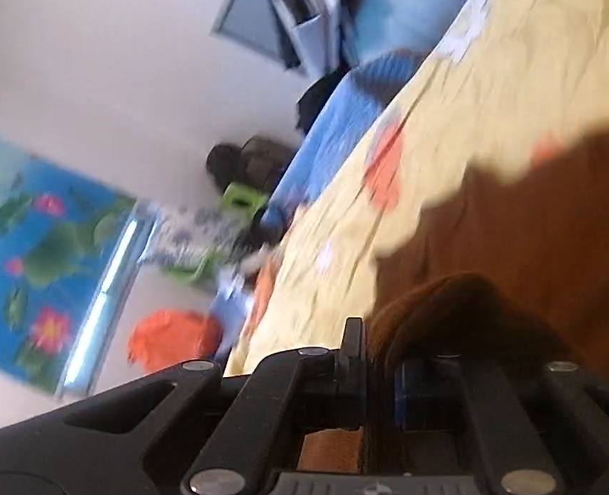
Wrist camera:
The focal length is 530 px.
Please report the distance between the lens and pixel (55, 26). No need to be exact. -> ~269 cm
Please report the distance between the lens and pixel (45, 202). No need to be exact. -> ~271 cm
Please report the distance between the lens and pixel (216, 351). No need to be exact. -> ~166 cm
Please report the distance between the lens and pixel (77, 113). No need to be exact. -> ~308 cm
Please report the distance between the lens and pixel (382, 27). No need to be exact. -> ~180 cm
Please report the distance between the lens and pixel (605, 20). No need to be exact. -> ~28 cm
